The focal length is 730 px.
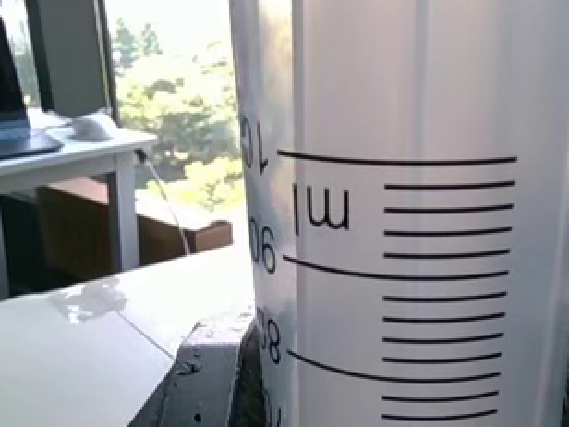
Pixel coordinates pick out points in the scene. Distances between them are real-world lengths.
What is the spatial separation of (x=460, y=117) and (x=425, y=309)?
17 millimetres

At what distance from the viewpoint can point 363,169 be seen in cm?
6.3

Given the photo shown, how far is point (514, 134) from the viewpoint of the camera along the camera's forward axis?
62 millimetres

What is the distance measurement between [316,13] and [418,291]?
0.082 feet

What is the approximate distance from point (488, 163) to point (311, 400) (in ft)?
0.094

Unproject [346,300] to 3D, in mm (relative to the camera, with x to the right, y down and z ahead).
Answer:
(6, 8, 66)

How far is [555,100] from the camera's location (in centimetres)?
6.4

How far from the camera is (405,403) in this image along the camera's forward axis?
0.220 feet

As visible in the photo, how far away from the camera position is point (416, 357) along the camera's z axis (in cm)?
6.6

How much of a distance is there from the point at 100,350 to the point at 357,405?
0.445m

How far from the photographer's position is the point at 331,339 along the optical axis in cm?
6.8

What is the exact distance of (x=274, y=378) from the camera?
7.7 centimetres

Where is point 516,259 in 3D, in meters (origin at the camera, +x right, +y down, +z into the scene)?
(0.021, 0.004, 0.065)

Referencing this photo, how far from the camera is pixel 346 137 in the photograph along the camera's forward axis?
0.063m

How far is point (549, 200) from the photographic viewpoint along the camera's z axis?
6.5 centimetres

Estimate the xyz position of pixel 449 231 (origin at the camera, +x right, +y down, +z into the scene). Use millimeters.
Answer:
(14, 2, 63)

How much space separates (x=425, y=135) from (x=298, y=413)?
3.2cm
